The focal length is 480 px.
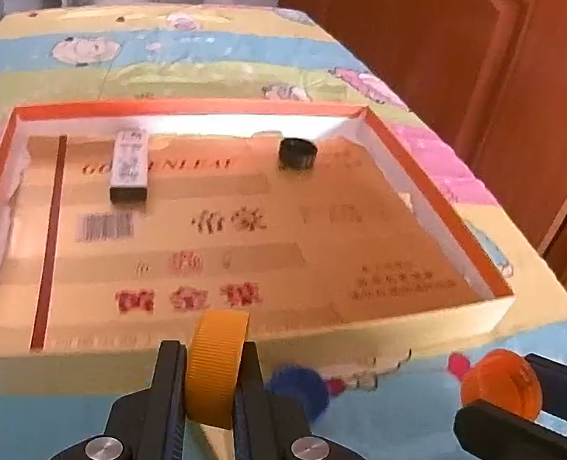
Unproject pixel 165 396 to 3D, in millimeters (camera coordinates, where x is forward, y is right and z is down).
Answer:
(94, -24, 35)

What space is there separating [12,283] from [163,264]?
0.09 metres

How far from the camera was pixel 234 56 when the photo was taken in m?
0.54

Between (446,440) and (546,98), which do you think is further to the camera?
(546,98)

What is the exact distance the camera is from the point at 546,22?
1.919 ft

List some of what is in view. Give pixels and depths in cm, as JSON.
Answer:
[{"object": "yellow-orange ribbed cap", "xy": [216, 365], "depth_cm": 10.3}]

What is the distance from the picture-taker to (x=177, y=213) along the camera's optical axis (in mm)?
306

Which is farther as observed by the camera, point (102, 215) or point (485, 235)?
point (485, 235)

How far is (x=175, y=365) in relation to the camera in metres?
0.10

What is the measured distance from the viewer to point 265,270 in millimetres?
278

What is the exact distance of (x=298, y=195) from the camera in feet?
1.14

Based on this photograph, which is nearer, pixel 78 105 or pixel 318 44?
pixel 78 105

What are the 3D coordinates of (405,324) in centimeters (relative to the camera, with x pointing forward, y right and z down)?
(23.8, 6.4, 4.8)

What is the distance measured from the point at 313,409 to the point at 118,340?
0.320 ft

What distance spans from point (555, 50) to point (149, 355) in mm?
684

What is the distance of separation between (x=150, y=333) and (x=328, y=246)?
0.440ft

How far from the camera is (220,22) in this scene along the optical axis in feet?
2.11

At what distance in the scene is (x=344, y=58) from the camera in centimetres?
61.7
